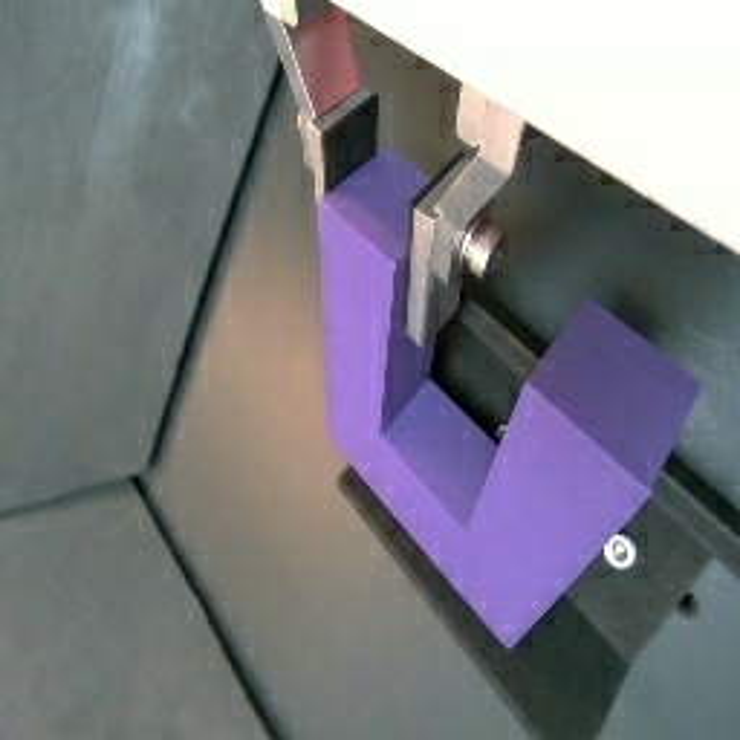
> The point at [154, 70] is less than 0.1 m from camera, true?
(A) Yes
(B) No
(B)
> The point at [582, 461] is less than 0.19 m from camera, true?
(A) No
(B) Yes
(B)
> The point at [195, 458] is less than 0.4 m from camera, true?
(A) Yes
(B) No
(A)
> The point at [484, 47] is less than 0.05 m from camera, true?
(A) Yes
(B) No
(B)
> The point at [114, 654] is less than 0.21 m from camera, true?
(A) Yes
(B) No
(B)
